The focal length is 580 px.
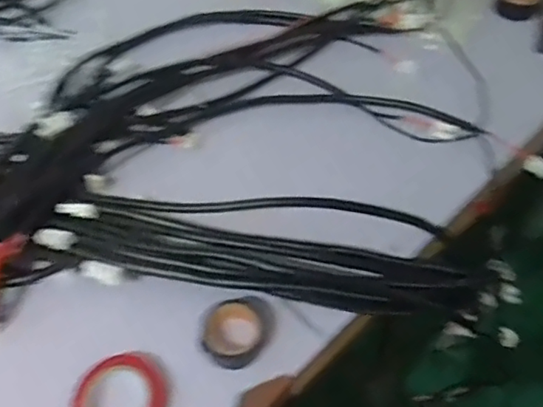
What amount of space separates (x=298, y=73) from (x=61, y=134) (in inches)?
9.06

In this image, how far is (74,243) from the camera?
0.433 meters

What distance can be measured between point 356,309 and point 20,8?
0.523 meters

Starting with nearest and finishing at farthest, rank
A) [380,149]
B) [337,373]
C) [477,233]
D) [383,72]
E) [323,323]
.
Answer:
1. [323,323]
2. [380,149]
3. [383,72]
4. [337,373]
5. [477,233]

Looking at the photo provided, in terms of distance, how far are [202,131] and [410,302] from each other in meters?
0.240

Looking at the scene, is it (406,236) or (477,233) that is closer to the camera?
(406,236)

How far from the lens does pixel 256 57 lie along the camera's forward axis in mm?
582

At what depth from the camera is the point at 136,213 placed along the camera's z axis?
46.0 centimetres

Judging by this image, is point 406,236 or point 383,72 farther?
point 383,72

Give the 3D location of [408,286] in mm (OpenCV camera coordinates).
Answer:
(99, 59, 425)

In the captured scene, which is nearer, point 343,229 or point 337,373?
point 343,229

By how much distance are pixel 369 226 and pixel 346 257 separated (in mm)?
36

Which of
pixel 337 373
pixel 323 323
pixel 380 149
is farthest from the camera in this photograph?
pixel 337 373

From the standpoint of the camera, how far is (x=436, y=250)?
1.525 feet

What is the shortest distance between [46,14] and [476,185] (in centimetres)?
50.7

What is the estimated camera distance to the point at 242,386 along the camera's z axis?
15.83 inches

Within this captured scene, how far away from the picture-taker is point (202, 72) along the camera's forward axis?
1.866 ft

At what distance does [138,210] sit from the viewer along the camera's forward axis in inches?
18.23

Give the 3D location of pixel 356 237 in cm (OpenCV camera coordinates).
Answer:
(6.5, 2.6, 44.8)

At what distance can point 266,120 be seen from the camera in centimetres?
52.3

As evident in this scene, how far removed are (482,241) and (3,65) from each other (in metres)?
1.052

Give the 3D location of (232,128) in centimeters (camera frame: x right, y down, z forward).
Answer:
(-3.7, -7.0, 53.0)

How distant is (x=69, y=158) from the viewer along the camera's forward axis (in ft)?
1.592
